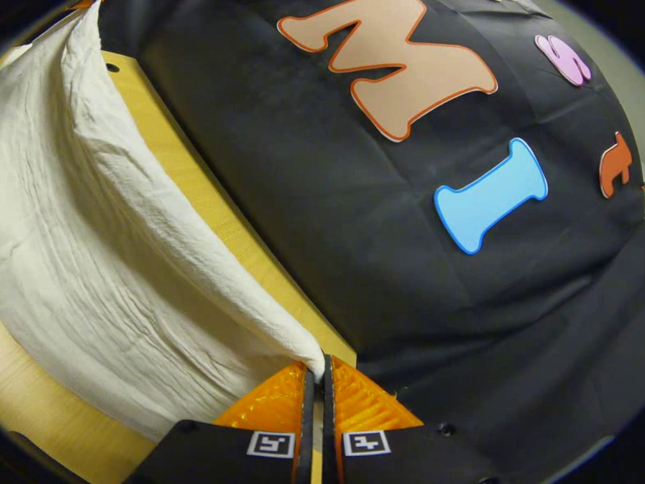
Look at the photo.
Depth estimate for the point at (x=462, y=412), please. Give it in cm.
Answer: 52.0 centimetres
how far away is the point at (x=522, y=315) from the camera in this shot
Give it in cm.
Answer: 57.0 centimetres
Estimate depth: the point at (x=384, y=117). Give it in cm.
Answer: 39.1 centimetres
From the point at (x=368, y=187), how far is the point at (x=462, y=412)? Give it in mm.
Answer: 734 millimetres
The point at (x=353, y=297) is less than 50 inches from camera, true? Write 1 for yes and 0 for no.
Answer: 1
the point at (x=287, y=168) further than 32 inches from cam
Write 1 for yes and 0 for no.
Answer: 0
